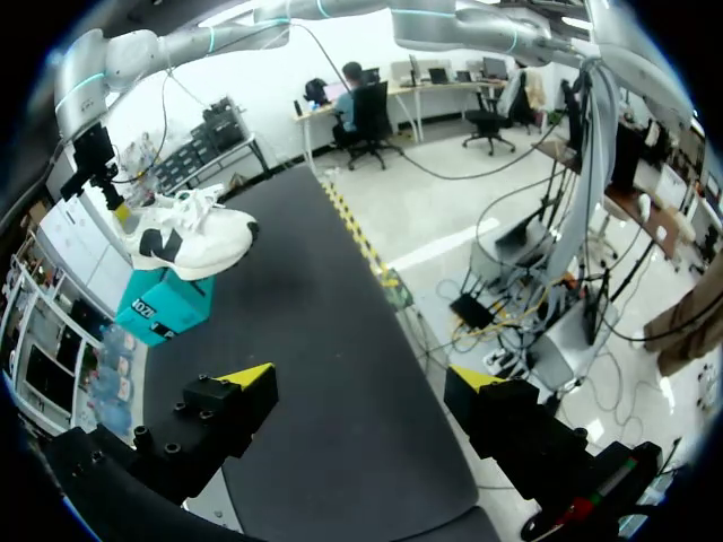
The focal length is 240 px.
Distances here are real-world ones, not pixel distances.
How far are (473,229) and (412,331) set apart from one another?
91.6 cm

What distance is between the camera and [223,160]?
8.532ft

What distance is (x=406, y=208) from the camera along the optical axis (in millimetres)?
1842

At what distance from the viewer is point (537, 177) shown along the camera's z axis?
181.6 cm

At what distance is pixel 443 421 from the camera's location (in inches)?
10.73

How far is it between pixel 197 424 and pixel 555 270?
3.433 feet

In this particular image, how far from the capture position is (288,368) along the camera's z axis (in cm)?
37.7

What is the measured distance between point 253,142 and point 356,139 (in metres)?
1.291

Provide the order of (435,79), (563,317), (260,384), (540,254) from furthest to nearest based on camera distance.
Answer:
(435,79), (540,254), (563,317), (260,384)

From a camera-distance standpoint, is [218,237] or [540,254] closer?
[218,237]

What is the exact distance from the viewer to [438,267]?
1396 mm

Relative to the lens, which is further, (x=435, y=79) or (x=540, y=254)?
(x=435, y=79)

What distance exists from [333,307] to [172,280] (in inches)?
14.48

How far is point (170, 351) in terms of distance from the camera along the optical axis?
458 millimetres

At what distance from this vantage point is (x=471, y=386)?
8.2 cm

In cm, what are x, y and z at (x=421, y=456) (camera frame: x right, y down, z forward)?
(8.0, 24.2, 24.8)

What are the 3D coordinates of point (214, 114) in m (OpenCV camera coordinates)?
(-1.662, -1.826, 1.822)

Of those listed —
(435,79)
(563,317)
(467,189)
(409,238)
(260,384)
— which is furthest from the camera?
(435,79)

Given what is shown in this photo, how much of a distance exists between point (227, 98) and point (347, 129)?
1.472m

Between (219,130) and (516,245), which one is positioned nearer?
(516,245)

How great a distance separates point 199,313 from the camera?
47.2 cm

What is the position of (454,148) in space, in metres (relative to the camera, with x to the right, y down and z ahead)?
(1.123, -1.563, 2.441)

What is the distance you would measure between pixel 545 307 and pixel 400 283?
2.610 feet
